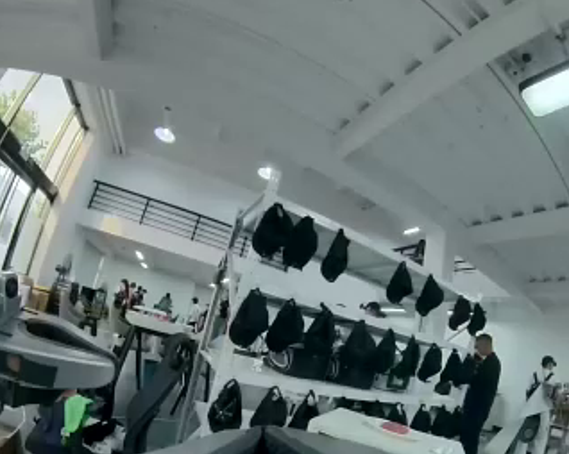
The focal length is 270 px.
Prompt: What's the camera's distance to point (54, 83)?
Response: Approx. 13.6 ft

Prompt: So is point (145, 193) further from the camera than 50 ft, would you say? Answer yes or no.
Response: No

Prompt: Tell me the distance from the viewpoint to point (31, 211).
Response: Approx. 14.2 ft

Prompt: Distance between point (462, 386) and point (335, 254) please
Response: Approx. 5.6 ft

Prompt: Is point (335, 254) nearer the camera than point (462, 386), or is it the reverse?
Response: Point (335, 254)

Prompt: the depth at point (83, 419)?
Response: Approx. 2.4 ft

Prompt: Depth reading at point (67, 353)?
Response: Approx. 0.5 ft

